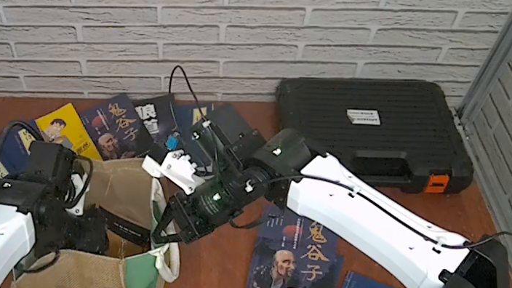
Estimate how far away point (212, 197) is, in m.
0.681
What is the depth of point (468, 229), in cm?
103.2
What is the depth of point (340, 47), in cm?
115.5
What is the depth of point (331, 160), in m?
0.584
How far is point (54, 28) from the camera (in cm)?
111.0
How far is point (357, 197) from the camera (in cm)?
54.7
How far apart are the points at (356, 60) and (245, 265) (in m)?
0.534
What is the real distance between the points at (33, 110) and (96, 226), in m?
0.564
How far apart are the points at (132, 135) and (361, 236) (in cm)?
67.9
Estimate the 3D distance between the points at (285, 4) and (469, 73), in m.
0.472
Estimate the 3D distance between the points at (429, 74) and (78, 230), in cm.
88.5
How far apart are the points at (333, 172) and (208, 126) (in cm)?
15.9
